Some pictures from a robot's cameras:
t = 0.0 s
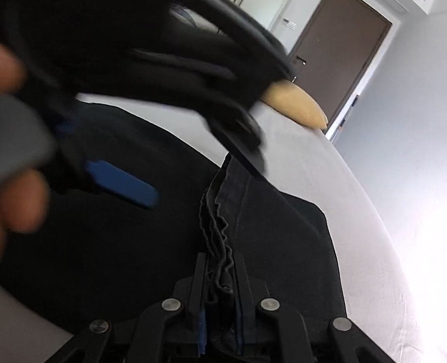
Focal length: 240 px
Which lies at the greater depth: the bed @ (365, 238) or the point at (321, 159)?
the point at (321, 159)
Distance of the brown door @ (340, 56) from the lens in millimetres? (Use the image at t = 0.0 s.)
roughly 2486 millimeters
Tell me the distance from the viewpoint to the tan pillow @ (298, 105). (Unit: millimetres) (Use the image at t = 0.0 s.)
roughly 941 millimeters
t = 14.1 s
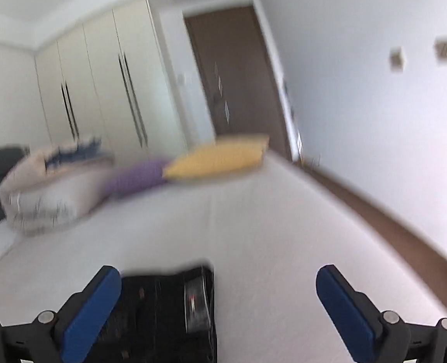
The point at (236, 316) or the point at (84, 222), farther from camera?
the point at (84, 222)
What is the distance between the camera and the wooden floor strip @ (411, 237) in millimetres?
roughly 1148 millimeters
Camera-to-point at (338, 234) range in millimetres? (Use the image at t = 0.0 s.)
roughly 371 millimeters
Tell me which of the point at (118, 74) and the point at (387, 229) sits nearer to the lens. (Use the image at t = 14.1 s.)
the point at (387, 229)
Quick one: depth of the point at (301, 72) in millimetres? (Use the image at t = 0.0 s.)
roughly 2716 millimeters
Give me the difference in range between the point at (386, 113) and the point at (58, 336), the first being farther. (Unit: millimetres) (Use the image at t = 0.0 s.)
roughly 1873 millimeters
